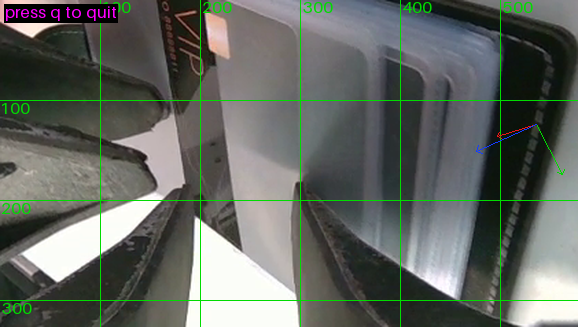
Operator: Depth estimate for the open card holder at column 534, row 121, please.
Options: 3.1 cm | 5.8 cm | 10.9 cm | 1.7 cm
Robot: 10.9 cm
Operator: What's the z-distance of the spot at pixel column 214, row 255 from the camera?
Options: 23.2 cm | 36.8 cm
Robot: 23.2 cm
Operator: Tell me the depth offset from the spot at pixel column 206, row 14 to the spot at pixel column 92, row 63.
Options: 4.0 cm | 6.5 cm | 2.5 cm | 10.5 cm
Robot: 2.5 cm
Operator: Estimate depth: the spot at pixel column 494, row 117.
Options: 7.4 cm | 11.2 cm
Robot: 11.2 cm
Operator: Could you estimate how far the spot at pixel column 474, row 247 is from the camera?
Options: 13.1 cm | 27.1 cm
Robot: 13.1 cm
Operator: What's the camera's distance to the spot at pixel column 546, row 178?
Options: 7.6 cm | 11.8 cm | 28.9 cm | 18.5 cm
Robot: 11.8 cm
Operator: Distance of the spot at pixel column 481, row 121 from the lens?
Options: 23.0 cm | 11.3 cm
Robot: 11.3 cm
